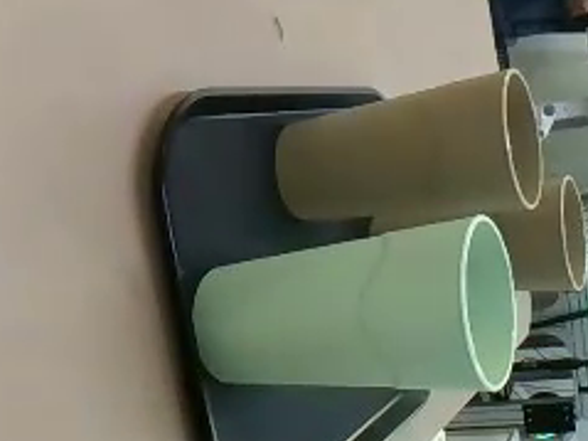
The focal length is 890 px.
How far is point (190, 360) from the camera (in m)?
0.461
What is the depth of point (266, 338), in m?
0.448
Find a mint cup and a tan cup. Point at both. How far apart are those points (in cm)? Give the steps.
Mint cup: pixel (362, 304), depth ≈ 42.0 cm
Tan cup: pixel (409, 144), depth ≈ 51.5 cm
Gap in the image plane ≈ 9.9 cm
Depth gap = 51.5 - 42.0 = 9.5 cm
Distance = sqrt(gap in the image plane^2 + depth gap^2) = sqrt(9.9^2 + 9.5^2) = 13.7 cm
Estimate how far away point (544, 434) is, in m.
2.756
